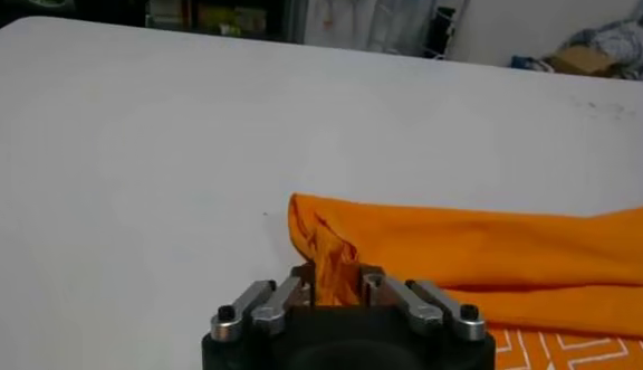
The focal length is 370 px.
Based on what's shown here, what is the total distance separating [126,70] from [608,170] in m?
0.563

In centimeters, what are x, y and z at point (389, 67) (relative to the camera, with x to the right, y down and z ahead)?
(10.6, -18.4, 57.6)

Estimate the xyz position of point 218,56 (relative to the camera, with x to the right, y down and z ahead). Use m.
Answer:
(-0.142, -0.176, 0.502)

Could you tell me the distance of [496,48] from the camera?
2202mm

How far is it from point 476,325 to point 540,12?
8.330 ft

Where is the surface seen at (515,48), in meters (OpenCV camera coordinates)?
(1.179, -0.828, 2.227)

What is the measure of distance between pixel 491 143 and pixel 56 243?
1.368 feet

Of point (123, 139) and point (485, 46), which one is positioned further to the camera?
point (485, 46)

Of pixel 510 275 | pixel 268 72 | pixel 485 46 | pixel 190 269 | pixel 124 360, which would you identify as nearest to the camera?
pixel 124 360

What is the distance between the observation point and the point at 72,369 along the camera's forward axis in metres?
0.166

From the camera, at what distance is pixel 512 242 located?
0.856ft

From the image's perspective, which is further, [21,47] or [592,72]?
[592,72]

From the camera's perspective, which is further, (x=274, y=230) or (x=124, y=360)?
(x=274, y=230)

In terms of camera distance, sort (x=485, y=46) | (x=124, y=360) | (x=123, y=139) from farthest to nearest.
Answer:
(x=485, y=46)
(x=123, y=139)
(x=124, y=360)

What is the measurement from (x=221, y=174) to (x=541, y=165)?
33.5 cm

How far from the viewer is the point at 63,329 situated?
179 mm

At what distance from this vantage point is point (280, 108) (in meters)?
0.406

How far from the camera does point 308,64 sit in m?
0.534

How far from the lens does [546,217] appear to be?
28.5 cm

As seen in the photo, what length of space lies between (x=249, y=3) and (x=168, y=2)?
36.4 centimetres

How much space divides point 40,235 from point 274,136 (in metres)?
0.201

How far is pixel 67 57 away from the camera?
0.427 metres

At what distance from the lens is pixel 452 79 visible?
0.580 meters
